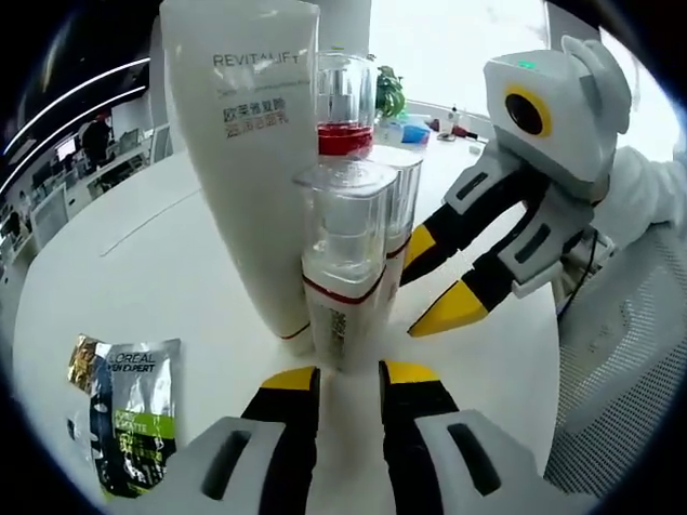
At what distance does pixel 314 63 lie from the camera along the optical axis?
6.1cm

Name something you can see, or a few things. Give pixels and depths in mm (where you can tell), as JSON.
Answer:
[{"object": "tall white tube", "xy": [246, 160], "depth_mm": 59}, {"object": "flat sachet", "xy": [130, 414]}]

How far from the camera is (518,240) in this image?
0.307 feet

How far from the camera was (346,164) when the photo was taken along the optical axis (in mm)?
76

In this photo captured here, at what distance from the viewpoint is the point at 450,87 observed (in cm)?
149.5

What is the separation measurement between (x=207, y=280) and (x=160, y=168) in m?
0.67

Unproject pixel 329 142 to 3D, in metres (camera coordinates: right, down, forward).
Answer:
(-0.006, -0.049, 0.088)

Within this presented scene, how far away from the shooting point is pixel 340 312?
0.09 metres

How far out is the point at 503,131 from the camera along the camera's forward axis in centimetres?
9.2

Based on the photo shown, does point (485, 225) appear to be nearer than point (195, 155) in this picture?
No

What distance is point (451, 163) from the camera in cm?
51.8

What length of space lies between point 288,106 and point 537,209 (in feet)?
0.42

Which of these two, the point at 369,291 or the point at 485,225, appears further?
the point at 485,225

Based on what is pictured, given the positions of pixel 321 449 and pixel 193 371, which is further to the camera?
pixel 193 371

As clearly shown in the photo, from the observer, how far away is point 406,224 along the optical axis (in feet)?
0.32

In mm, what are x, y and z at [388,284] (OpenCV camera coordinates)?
(22, 13, 111)

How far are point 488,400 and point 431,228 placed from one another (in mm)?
129
